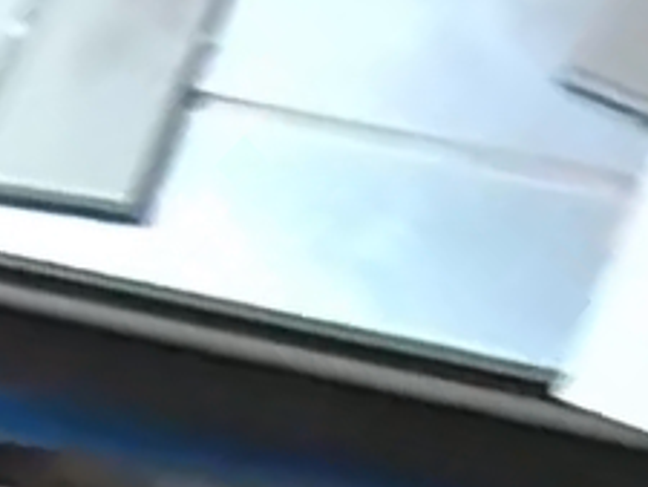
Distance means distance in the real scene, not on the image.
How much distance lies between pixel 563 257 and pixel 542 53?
0.130m

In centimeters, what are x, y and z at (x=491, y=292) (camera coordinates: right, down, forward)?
(8.3, 2.4, 79.1)

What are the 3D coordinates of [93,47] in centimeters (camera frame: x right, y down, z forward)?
(-12.9, -11.1, 92.1)

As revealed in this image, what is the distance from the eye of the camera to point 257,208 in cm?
84.4

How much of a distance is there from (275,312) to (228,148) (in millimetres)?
106

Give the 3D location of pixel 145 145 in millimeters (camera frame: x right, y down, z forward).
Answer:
(-95, -52, 869)

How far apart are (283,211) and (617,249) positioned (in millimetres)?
175

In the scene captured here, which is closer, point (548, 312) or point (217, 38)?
point (548, 312)

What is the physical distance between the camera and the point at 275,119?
87.7cm

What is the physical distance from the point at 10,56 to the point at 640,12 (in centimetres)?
35.7

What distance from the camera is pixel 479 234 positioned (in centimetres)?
81.7

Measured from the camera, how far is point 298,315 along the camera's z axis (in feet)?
2.648

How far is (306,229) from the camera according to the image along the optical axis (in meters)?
0.836

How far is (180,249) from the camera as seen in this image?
831 mm

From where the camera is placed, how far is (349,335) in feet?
2.643

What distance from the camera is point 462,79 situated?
87.9 cm

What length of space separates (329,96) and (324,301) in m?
0.134

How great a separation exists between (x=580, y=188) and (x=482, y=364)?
0.119 m

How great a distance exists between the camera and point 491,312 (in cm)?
78.4

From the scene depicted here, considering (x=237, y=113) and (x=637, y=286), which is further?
(x=237, y=113)
